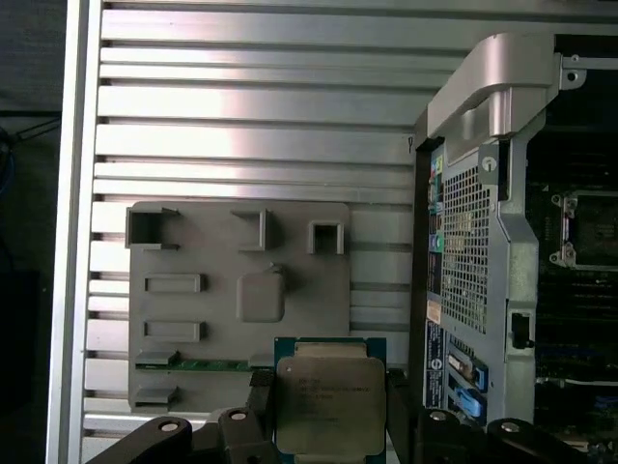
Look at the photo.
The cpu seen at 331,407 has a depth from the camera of 6 inches.
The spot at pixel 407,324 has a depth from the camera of 15 inches.
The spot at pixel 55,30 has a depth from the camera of 51 inches.
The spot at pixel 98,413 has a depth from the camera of 15 inches.
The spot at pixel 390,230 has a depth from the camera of 15 inches.
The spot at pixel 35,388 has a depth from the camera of 49 inches.
